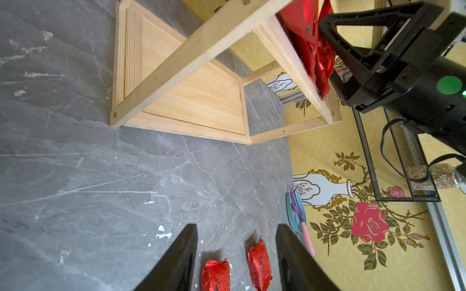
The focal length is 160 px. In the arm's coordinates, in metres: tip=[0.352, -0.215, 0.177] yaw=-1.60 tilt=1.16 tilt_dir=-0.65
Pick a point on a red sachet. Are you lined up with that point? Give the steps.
Red sachet: at (258, 255)
Where the gripper would land if lowered vertically: (118, 221)
Offset right in the picture ≈ 0.280 m
Offset up in the picture ≈ -0.077 m
Picture right, in the arm's axes = (cos(yaw), sin(yaw)) = (cos(-1.60), sin(-1.60)) = (-0.029, -1.000)
Picture up, in the arm's axes = (-sin(yaw), cos(yaw)) = (1.000, -0.029)
Move = offset right × picture right + offset up × picture up = 0.280 × (-0.029, -1.000) + (-0.077) × (1.000, -0.029) = (-0.085, -0.278) m
Target = tip + move = (0.352, -0.215) + (-0.085, -0.278) = (0.267, -0.493) m
Distance to move = √((-0.085)² + (-0.278)²) = 0.291 m
Lined up (within 0.02 m)? 0.291 ≥ 0.02, so no
